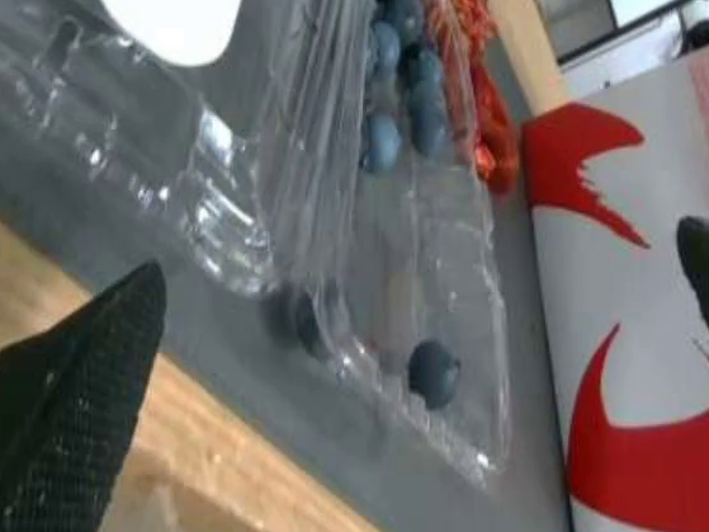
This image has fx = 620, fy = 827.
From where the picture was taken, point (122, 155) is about 14.9 cm away.
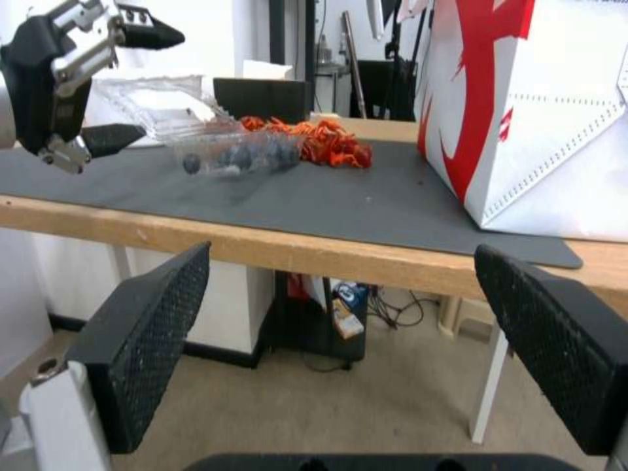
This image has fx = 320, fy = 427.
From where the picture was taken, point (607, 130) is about 27.7 cm away.
